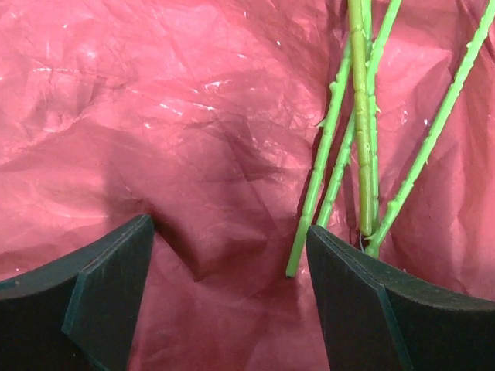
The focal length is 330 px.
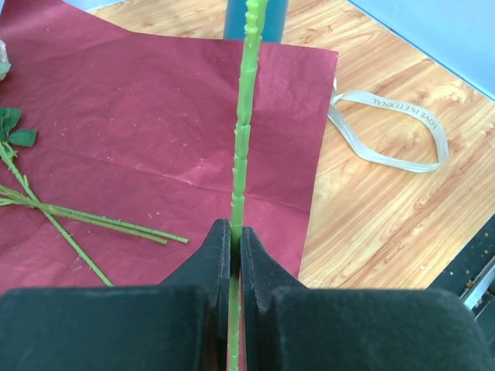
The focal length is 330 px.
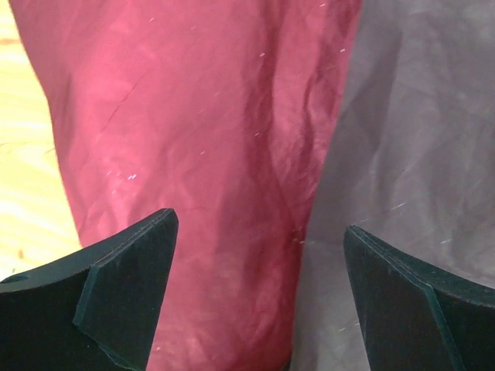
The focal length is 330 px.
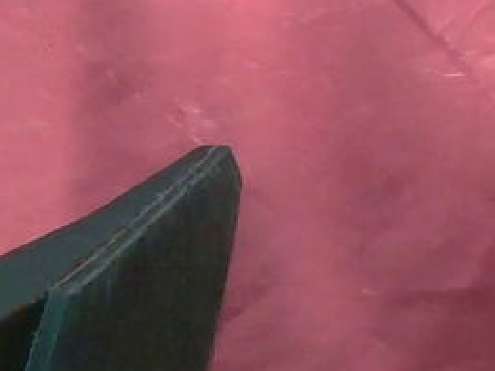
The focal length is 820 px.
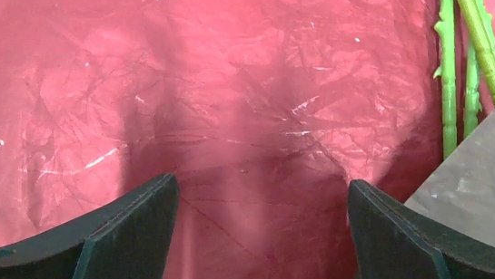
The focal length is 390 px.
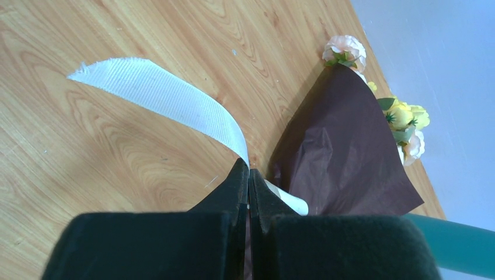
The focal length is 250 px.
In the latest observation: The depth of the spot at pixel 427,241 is 476 millimetres.
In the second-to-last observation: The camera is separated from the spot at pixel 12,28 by 149 millimetres.
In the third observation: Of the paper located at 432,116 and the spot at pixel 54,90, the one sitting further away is the spot at pixel 54,90.
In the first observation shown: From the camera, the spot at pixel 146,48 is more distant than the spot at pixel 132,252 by 31 millimetres.
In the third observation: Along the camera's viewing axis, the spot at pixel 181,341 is 233 millimetres out.
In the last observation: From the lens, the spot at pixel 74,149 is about 225 millimetres away.
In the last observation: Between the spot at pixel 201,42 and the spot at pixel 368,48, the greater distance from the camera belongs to the spot at pixel 368,48.
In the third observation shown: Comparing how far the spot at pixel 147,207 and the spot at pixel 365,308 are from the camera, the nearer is the spot at pixel 365,308.
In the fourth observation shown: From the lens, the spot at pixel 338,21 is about 163 millimetres away.
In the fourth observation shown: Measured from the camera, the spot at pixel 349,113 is 165 millimetres away.
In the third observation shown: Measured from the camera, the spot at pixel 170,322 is 234 millimetres away.
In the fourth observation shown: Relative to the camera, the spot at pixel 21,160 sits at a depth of 168 millimetres.
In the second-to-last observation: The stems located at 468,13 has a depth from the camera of 149 millimetres.
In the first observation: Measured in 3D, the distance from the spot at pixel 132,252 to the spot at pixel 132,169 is 45 millimetres.
